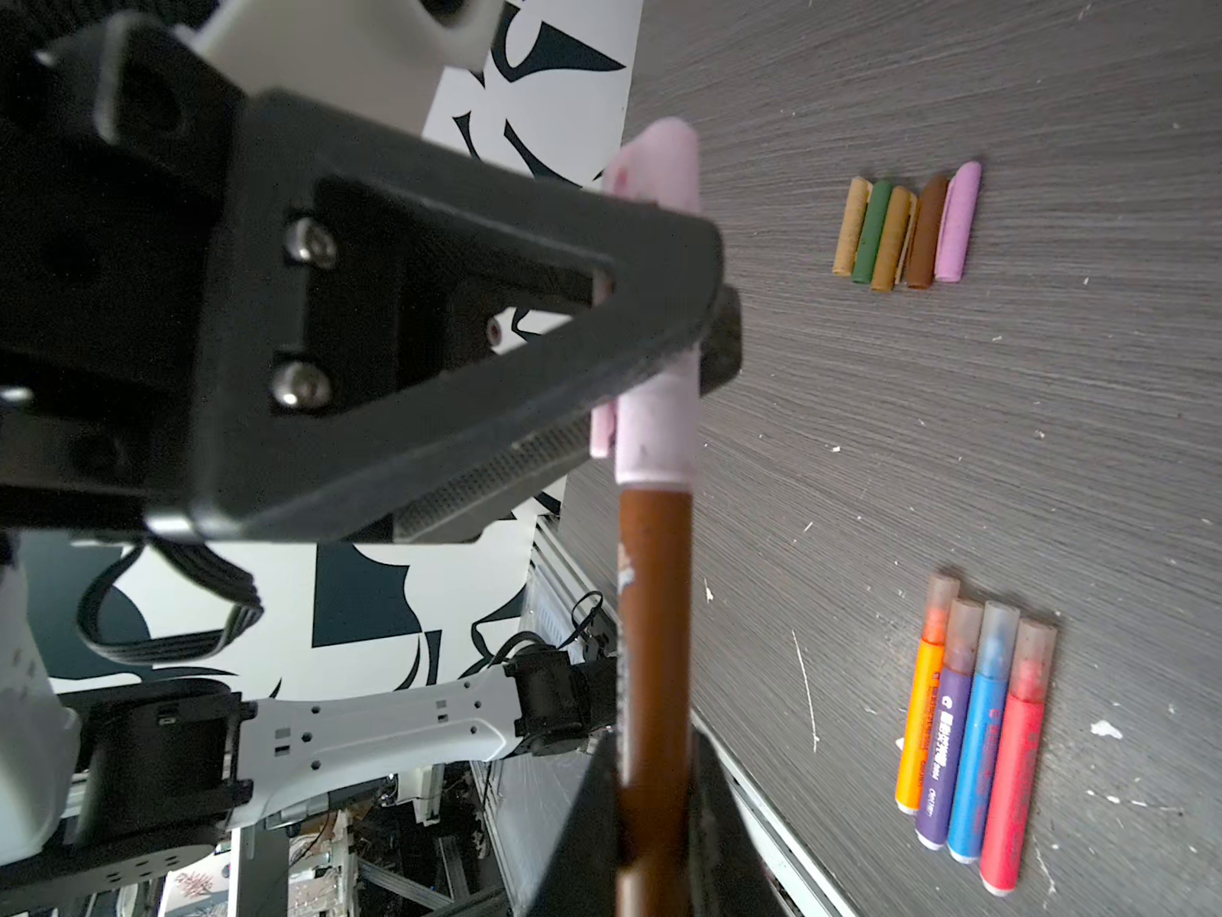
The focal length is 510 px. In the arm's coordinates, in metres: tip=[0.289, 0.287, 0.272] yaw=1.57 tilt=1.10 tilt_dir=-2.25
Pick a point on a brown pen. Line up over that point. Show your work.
Brown pen: pixel (652, 635)
Where the gripper would land: (1122, 619)
Offset right in the picture ≈ 0.017 m, after correcting for the viewing angle (in raw pixels, the point is left of the landing spot)
Offset up in the picture ≈ 0.024 m, after correcting for the viewing angle (in raw pixels, the point is below the landing spot)
Picture right, in the arm's axes = (cos(yaw), sin(yaw)) = (cos(1.57), sin(1.57)) = (0.001, 1.000)
Picture up, in the arm's axes = (-sin(yaw), cos(yaw)) = (-1.000, 0.001)
Move = offset right × picture right + offset up × picture up = 0.017 × (0.001, 1.000) + 0.024 × (-1.000, 0.001) = (-0.024, 0.017) m
Target = tip + move = (0.289, 0.287) + (-0.024, 0.017) = (0.265, 0.304) m
Distance to move = √((-0.024)² + 0.017²) = 0.029 m
Lined up before the move (within 0.02 m)? 0.029 ≥ 0.02, so no
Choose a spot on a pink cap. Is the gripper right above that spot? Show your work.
Pink cap: pixel (658, 432)
Where the gripper would land: (1122, 619)
Offset right in the picture ≈ 0.019 m, after correcting for the viewing angle (in raw pixels, the point is left of the landing spot)
Offset up in the picture ≈ 0.053 m
Picture right, in the arm's axes = (cos(yaw), sin(yaw)) = (cos(1.57), sin(1.57)) = (0.001, 1.000)
Picture up, in the arm's axes = (-sin(yaw), cos(yaw)) = (-1.000, 0.001)
Move = offset right × picture right + offset up × picture up = 0.019 × (0.001, 1.000) + 0.053 × (-1.000, 0.001) = (-0.053, 0.019) m
Target = tip + move = (0.289, 0.287) + (-0.053, 0.019) = (0.236, 0.306) m
Distance to move = √((-0.053)² + 0.019²) = 0.056 m
Lined up (within 0.02 m)? 0.056 ≥ 0.02, so no
